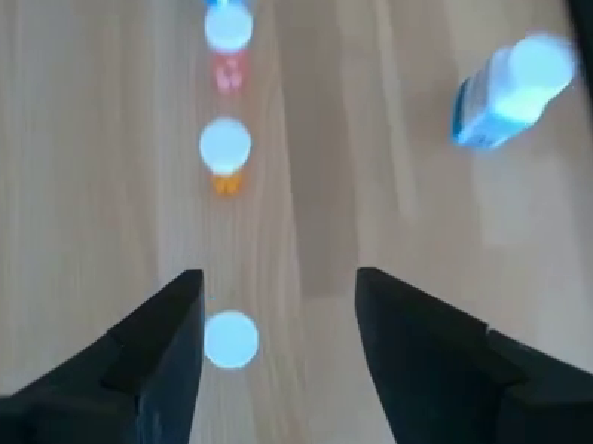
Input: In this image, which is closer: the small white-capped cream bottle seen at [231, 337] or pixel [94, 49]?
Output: the small white-capped cream bottle seen at [231, 337]
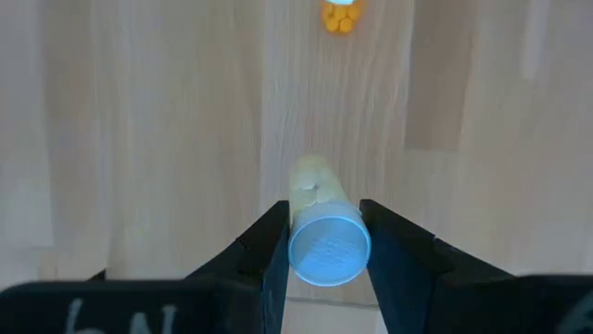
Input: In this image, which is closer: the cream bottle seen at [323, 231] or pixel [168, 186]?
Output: the cream bottle seen at [323, 231]
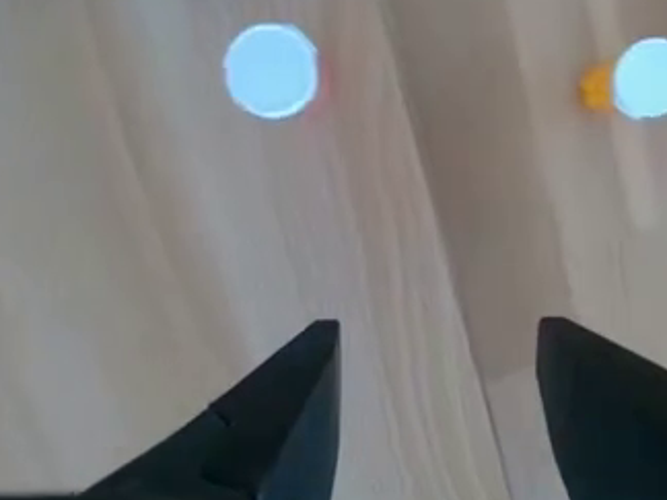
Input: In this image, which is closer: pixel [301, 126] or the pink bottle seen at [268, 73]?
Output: the pink bottle seen at [268, 73]
